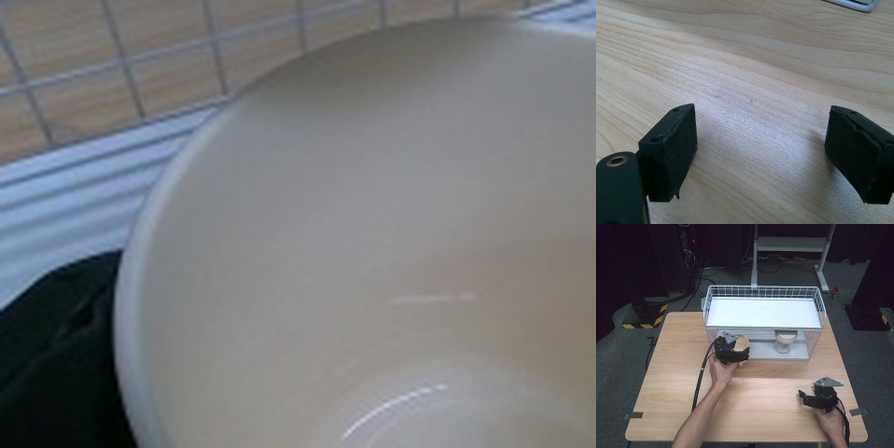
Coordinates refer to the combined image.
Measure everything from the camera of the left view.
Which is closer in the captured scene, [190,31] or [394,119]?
[394,119]

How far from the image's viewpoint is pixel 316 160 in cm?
10.3

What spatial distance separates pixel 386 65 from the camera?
0.326 ft

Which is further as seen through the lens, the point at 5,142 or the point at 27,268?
the point at 5,142

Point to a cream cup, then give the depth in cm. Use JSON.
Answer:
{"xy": [516, 357], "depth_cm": 13.2}

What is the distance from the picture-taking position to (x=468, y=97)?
10.5 cm

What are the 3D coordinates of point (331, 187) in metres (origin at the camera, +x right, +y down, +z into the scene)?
(0.005, -0.005, 0.107)

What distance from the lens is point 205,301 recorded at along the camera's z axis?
3.75 inches

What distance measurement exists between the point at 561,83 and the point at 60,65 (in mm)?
214

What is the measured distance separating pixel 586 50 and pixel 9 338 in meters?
0.073

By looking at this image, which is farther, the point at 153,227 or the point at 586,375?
the point at 586,375

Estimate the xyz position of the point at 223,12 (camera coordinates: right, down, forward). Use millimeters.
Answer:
(-25, -74, 290)

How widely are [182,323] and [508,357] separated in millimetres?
65

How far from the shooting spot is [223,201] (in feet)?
0.313

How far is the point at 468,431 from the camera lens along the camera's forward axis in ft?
0.429

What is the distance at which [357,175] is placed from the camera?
10.9cm

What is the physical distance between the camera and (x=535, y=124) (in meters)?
0.107

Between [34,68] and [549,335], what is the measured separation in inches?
8.33
